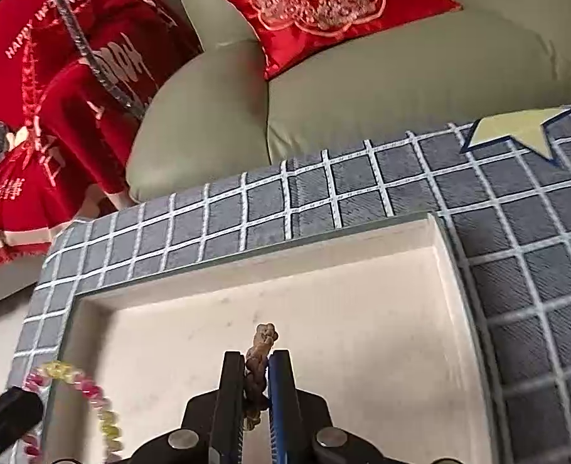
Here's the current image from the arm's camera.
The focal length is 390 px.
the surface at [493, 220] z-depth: 9 in
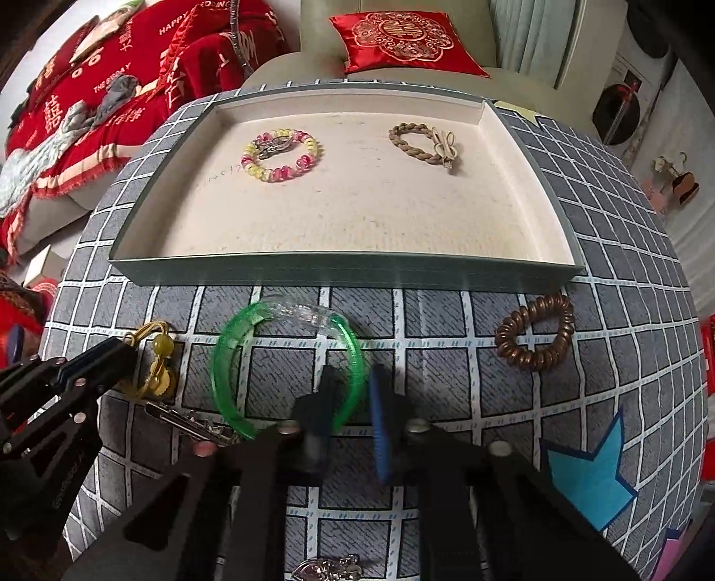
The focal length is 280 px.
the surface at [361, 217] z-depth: 6 in
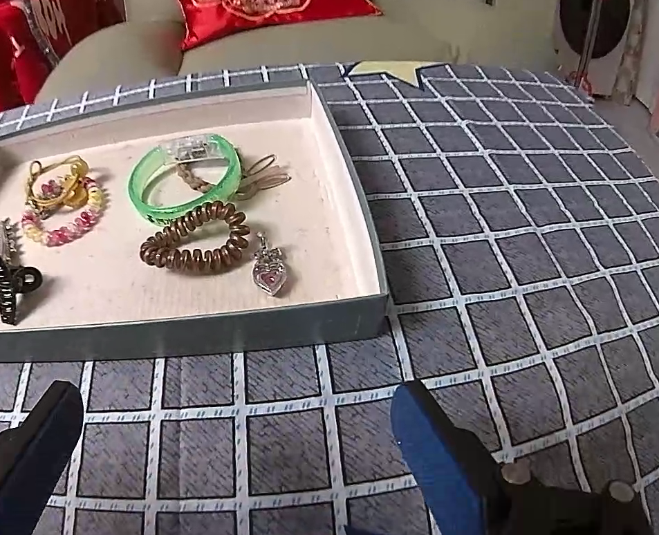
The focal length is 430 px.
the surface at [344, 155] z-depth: 10 in
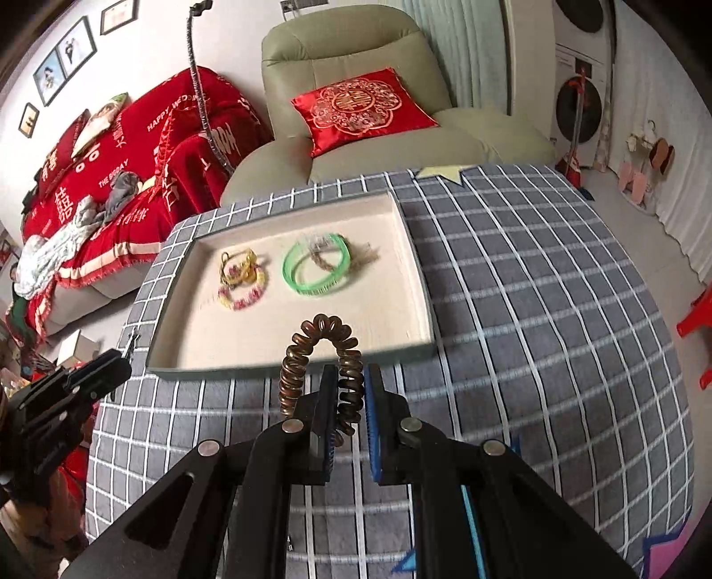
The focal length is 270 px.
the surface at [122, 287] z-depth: 41 in
